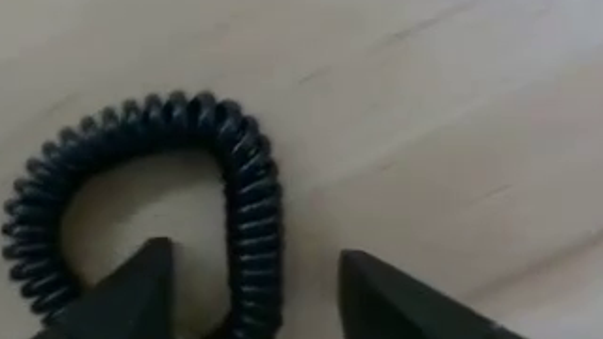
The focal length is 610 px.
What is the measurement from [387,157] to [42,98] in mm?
56

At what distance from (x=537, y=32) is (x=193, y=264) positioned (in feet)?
0.21

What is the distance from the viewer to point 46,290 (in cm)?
9.6

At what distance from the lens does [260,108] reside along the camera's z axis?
0.10m

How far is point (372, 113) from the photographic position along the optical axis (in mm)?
100

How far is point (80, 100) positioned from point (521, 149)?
0.07 m

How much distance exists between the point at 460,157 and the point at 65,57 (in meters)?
0.07

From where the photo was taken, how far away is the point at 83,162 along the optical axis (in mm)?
92

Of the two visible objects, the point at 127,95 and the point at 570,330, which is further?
the point at 570,330

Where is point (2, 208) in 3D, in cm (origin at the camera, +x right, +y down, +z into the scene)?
(-4.9, 0.6, 9.4)

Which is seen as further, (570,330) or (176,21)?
(570,330)

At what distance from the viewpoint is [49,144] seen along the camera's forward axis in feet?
0.30

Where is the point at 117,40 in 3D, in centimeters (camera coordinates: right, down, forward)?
(-2.8, -2.0, 9.0)

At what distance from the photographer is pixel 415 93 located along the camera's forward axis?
3.92 inches

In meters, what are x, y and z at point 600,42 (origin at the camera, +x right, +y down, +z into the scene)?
(0.045, -0.020, 0.102)

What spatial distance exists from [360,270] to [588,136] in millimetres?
43

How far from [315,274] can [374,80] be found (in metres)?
0.03

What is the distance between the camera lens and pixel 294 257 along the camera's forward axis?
104mm

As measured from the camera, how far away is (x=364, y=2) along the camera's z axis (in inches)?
3.72

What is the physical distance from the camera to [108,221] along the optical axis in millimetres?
98
